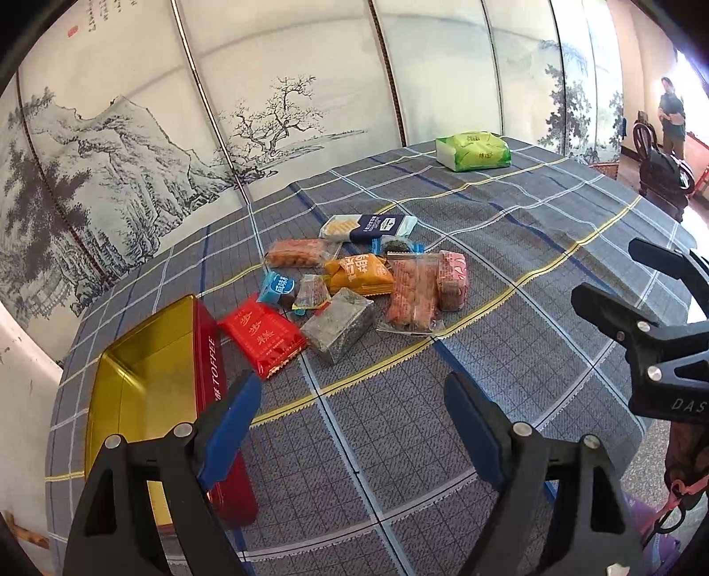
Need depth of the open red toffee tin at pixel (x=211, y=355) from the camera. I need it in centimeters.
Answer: Seen from the camera, the open red toffee tin at pixel (x=211, y=355) lies at a depth of 23.4 cm.
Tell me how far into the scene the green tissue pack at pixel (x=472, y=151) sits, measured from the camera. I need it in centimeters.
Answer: The estimated depth of the green tissue pack at pixel (x=472, y=151) from the camera is 42.2 cm.
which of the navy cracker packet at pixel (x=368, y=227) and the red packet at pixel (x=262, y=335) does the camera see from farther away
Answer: Comparing how far the navy cracker packet at pixel (x=368, y=227) and the red packet at pixel (x=262, y=335) are from the camera, the farther is the navy cracker packet.
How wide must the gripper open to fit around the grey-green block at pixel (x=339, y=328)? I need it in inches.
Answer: The breadth of the grey-green block at pixel (x=339, y=328) is about 1.5 in.
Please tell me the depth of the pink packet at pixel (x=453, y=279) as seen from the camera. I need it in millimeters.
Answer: The pink packet at pixel (x=453, y=279) sits 222 mm from the camera.
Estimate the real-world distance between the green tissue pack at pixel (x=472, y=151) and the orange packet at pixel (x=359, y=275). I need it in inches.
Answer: The distance from the green tissue pack at pixel (x=472, y=151) to the orange packet at pixel (x=359, y=275) is 14.8 in.
